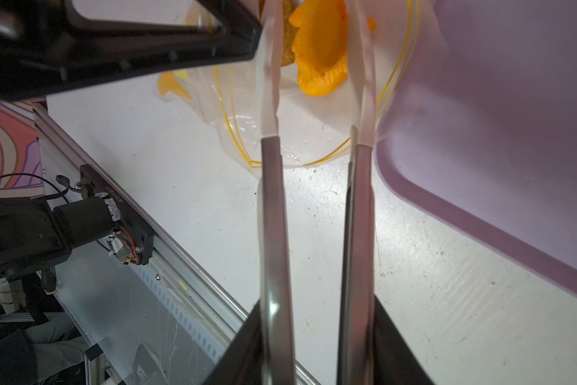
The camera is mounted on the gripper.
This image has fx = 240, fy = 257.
Query: Which way, up or down in the wrist camera picture, should the jaws move so they point straight at the orange fish cookie?
Result: Up
Query: distance left right from fingers to the orange fish cookie, in m?
Result: 0.003 meters left
Query: Question for the scene: gripper goes 0.14 meters ahead in its facing direction — is the orange fish cookie still beyond it?
Result: No
